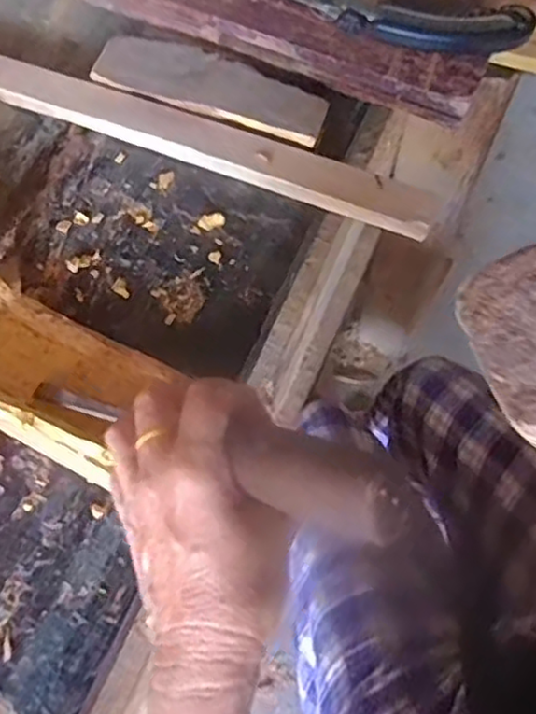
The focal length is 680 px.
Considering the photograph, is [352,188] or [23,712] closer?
[23,712]

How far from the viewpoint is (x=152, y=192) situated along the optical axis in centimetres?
53.2

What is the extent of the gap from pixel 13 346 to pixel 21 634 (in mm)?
178

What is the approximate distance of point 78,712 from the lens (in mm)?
404

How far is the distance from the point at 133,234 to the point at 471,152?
0.428m

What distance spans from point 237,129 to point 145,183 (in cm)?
8.7

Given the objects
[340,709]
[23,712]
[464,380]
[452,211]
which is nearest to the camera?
[23,712]

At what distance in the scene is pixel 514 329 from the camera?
0.176 meters

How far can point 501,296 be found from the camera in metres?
0.181

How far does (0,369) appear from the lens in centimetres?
45.3

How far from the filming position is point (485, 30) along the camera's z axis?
535mm

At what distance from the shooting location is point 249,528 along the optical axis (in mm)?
305

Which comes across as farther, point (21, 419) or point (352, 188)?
point (352, 188)

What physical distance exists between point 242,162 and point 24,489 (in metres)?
0.285

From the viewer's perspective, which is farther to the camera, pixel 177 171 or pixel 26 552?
pixel 177 171

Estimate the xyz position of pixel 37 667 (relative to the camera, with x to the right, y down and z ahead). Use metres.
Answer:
(-0.133, 0.176, 0.408)

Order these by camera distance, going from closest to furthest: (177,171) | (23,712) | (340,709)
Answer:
(23,712) → (340,709) → (177,171)

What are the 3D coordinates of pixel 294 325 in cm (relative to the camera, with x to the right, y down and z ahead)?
(2.1, -2.8, 57.2)

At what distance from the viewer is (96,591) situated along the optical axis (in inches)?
16.65

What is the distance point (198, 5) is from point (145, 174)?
0.503 feet

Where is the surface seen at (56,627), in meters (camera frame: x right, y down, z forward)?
(-0.126, 0.157, 0.416)

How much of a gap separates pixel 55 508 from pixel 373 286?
747 millimetres

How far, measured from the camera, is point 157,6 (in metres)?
0.552
